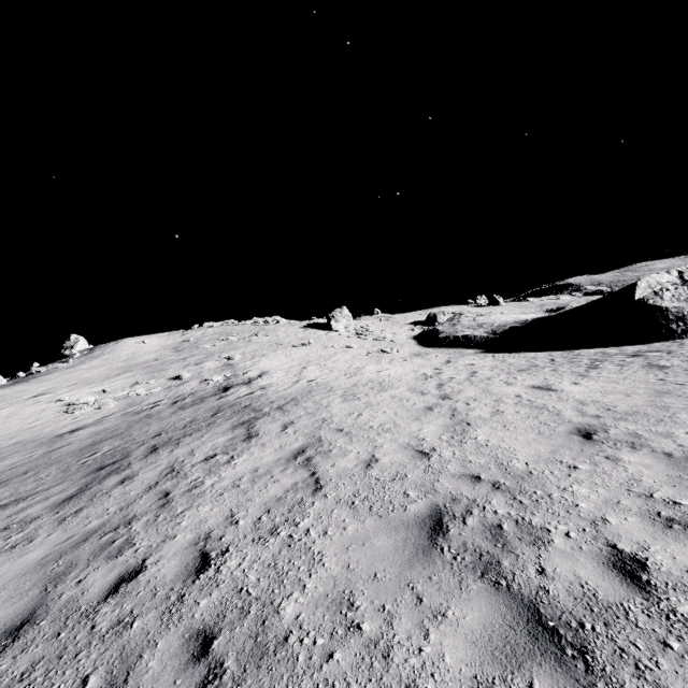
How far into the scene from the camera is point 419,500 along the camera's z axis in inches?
202

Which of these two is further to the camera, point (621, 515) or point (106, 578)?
point (106, 578)

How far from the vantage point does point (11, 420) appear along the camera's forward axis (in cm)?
1819

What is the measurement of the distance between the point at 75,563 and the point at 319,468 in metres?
4.03

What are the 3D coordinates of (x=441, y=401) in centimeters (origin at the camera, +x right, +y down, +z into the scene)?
(309, 182, 1091)

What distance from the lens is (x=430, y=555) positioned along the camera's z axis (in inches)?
154

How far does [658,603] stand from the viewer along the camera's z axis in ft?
9.29

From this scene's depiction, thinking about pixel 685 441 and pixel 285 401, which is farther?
pixel 285 401

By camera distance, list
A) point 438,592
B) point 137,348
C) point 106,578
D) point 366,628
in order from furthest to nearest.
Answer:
point 137,348 > point 106,578 > point 438,592 > point 366,628

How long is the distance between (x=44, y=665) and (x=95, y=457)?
8446 mm

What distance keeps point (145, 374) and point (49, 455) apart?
49.8ft

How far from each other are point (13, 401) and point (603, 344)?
4082cm

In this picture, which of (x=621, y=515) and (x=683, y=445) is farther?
(x=683, y=445)

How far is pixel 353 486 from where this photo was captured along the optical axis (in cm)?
592

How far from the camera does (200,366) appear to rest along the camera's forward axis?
28109mm

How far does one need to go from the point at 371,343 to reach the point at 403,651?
3296 centimetres

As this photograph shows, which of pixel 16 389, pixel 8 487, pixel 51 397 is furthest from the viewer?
pixel 16 389

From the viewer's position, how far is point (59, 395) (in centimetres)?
2230

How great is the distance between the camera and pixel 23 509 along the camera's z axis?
7715 mm

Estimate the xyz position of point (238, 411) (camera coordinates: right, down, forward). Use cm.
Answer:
(-406, 257, 1318)

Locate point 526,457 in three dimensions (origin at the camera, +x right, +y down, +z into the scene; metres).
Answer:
(3.15, 1.96, 5.95)

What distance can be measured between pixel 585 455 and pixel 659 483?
3.88 feet

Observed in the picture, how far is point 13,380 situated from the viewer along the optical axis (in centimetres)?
3788
